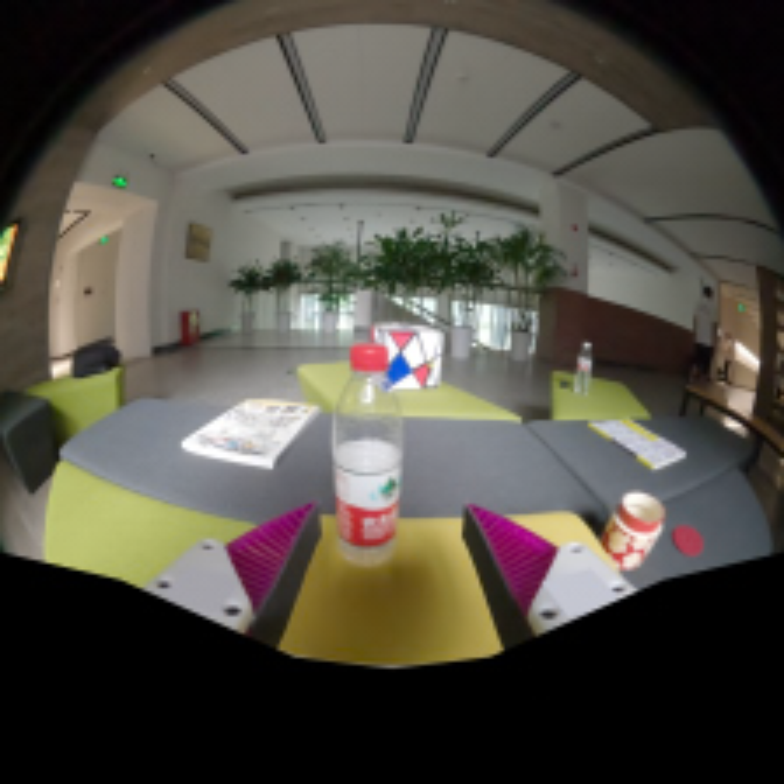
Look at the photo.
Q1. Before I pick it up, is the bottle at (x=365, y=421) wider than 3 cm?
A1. Yes.

